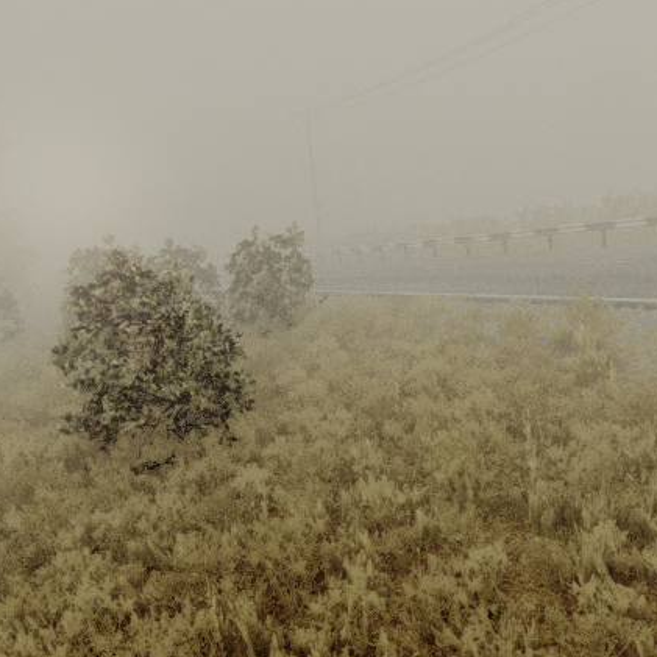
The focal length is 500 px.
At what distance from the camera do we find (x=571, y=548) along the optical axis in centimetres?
390

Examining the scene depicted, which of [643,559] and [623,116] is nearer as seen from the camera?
[643,559]

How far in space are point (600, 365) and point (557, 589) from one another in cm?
442

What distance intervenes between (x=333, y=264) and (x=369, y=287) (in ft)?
42.4

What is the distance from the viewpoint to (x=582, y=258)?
1592 centimetres

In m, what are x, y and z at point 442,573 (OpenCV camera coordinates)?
(0.81, 1.78, 3.74)

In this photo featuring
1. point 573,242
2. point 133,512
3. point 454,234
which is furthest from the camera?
point 454,234

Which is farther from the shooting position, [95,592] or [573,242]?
[573,242]

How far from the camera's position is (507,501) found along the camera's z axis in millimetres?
4906

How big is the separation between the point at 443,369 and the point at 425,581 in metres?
4.68

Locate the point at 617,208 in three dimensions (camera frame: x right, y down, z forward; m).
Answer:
(12.45, -5.24, 22.63)

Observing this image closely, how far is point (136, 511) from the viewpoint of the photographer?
5.10 m

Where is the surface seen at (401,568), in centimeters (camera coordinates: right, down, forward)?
(61, 204, 434)

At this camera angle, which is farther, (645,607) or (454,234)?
(454,234)

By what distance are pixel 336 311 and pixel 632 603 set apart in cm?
1287

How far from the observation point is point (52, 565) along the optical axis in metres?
4.83

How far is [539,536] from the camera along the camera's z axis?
456 centimetres

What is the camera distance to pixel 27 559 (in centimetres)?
485

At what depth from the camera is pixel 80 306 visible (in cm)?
824

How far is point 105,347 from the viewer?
7646mm

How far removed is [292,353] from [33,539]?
7131 millimetres

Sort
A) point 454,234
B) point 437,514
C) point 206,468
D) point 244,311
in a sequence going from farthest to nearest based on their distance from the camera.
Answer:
point 454,234, point 244,311, point 206,468, point 437,514
